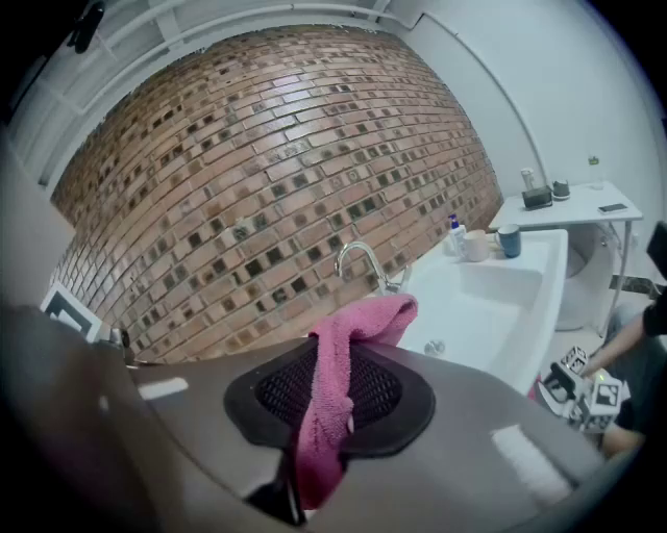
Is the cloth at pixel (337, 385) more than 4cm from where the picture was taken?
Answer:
yes
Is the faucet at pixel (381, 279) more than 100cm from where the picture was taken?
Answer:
no
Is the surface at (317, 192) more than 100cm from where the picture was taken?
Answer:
no
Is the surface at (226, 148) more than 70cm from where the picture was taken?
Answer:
no
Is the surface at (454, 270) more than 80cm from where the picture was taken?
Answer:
no
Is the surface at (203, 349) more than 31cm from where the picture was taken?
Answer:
yes
